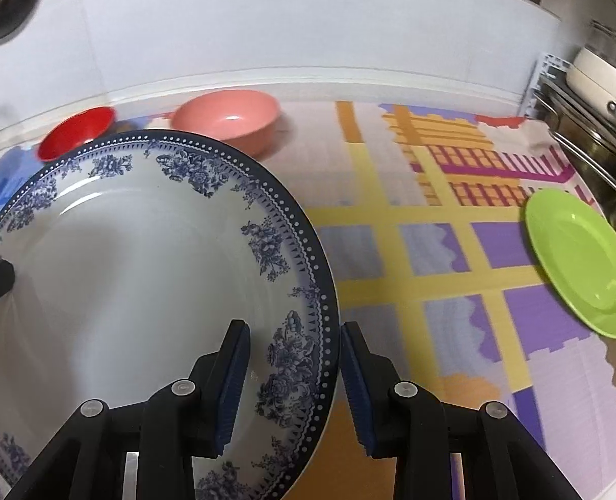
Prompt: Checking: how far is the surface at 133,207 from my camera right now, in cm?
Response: Depth: 13.8 centimeters.

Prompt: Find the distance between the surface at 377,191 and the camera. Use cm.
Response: That's 31.0 centimeters.

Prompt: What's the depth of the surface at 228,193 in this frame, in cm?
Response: The depth is 13.6 centimeters.

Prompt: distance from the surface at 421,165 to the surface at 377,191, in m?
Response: Estimated: 0.081 meters.

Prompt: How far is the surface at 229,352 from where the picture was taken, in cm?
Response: That's 8.7 centimeters.

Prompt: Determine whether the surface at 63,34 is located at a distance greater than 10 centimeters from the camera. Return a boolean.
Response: true

